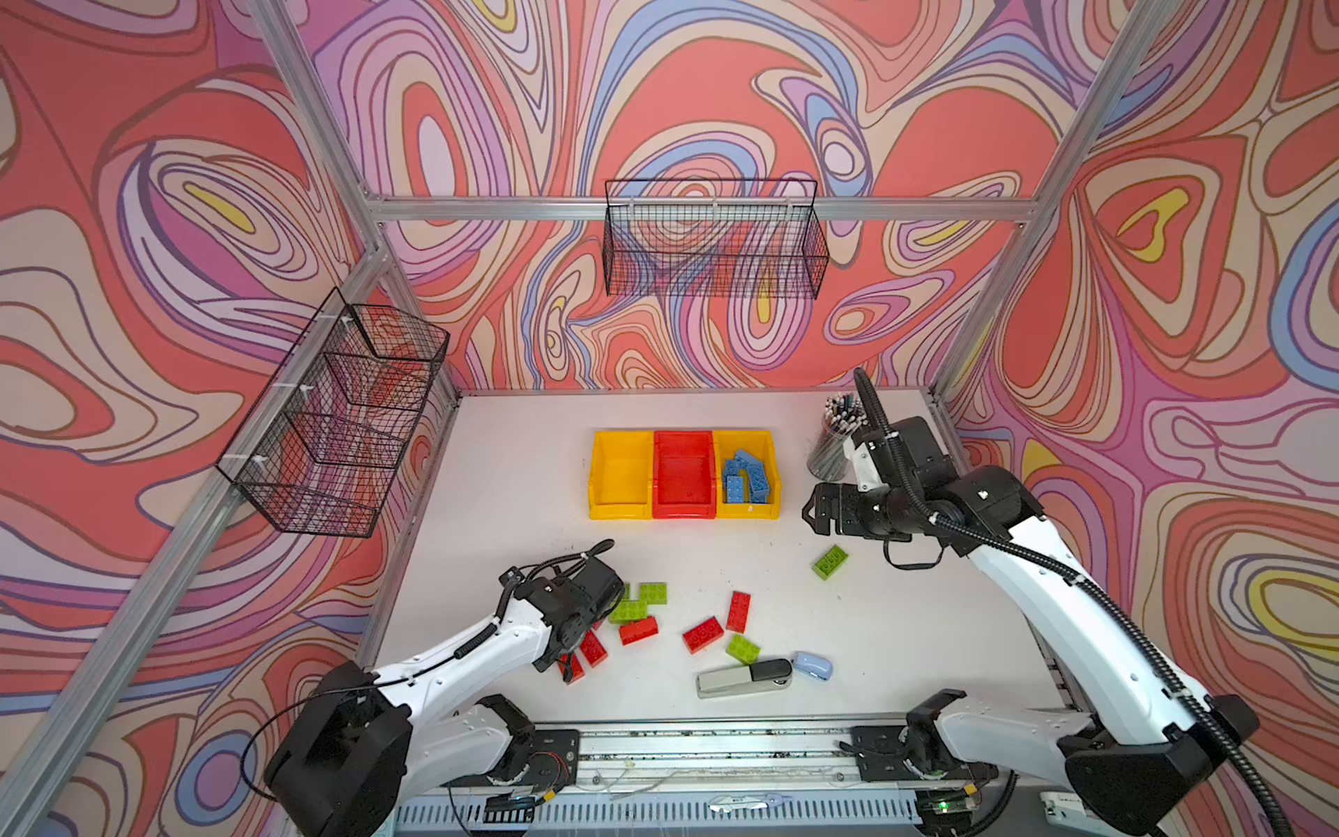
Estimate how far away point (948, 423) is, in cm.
124.8
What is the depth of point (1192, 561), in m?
0.661
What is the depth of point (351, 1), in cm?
72.4
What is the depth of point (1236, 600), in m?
0.610
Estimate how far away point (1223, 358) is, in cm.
62.4
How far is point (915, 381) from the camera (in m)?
1.297
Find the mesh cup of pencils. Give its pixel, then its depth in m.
(843, 416), 0.953 m
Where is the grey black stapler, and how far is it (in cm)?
(763, 674), 78.4 cm
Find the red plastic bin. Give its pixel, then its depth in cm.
(685, 468), 108.0 cm
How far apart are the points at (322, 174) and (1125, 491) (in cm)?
134.8
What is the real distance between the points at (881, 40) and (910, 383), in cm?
75.6
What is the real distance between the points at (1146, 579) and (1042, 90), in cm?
76.6
